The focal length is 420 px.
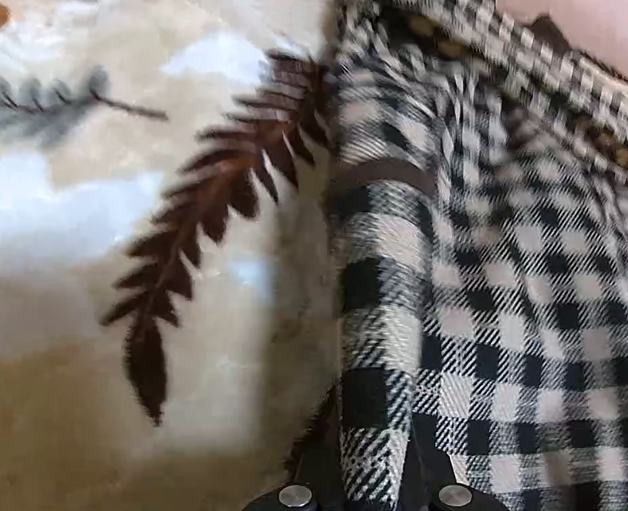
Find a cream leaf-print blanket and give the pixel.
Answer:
[42, 260]

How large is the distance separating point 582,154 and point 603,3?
468 millimetres

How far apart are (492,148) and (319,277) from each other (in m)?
0.157

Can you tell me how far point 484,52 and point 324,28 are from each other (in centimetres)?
11.9

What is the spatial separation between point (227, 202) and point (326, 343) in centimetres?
6.4

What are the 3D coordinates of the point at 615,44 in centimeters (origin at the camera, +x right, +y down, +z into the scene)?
(48.4, -38.2, 49.7)

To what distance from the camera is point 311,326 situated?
134 mm

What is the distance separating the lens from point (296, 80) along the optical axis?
0.216m

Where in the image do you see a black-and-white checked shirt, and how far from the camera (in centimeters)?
[548, 287], 16.3 centimeters

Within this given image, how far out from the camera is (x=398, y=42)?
276 mm

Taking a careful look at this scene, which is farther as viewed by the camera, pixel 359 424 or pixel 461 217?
pixel 461 217

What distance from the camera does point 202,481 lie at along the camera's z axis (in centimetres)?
9.2

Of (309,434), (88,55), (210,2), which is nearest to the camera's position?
(309,434)

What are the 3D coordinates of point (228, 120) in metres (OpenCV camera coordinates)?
(-0.040, -0.061, 0.178)

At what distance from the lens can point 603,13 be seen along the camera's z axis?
0.479 m

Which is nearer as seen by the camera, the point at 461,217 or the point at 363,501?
the point at 363,501

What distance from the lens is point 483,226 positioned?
0.608 feet

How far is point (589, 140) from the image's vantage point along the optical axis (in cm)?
28.6

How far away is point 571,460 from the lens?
0.407 feet
